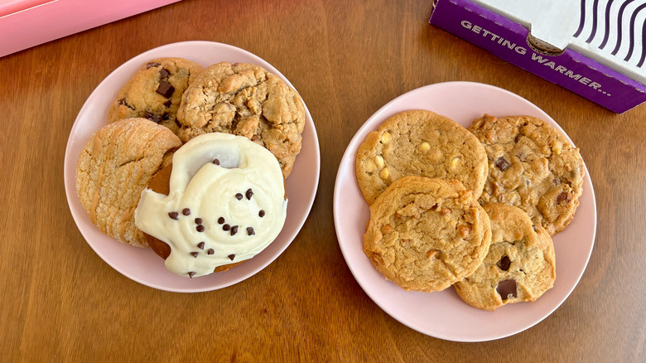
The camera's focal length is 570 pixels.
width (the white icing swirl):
3.6 inches
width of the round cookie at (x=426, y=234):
3.3 inches
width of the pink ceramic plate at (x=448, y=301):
7.1 inches
